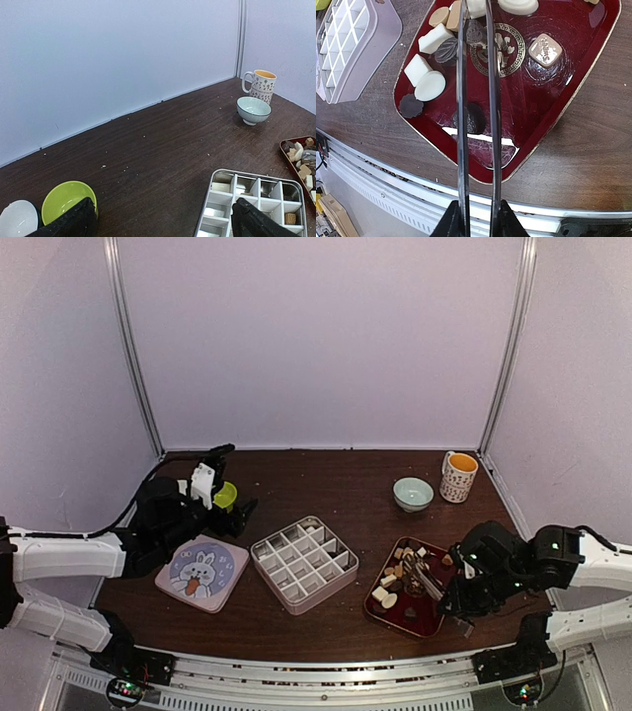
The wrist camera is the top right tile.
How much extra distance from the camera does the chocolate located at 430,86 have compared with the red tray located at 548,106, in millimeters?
24 mm.
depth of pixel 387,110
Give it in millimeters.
226 mm.
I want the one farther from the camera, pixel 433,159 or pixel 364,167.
Pixel 364,167.
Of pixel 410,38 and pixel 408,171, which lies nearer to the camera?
Pixel 410,38.
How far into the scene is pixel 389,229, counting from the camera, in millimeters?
304 mm.
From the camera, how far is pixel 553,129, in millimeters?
148 mm.
